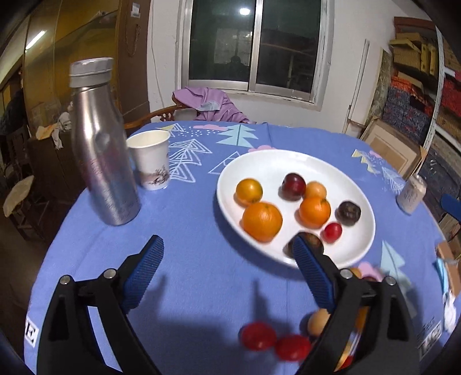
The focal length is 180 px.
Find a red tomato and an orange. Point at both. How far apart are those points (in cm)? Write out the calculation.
Red tomato: pixel (256, 336), depth ≈ 11.1 cm
Orange: pixel (261, 219), depth ≈ 18.6 cm
Difference across the image ≈ 9.3 cm
Depth difference = 18.6 - 11.1 = 7.5 cm
Distance = √(difference across the image² + depth difference²) = √(9.3² + 7.5²) = 11.9 cm
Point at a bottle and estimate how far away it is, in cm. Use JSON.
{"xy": [100, 147], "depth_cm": 14.9}
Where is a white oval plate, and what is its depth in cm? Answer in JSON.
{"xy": [264, 166], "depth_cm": 32.6}
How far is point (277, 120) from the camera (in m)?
1.294
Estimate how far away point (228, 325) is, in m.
0.135
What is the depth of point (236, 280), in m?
0.175
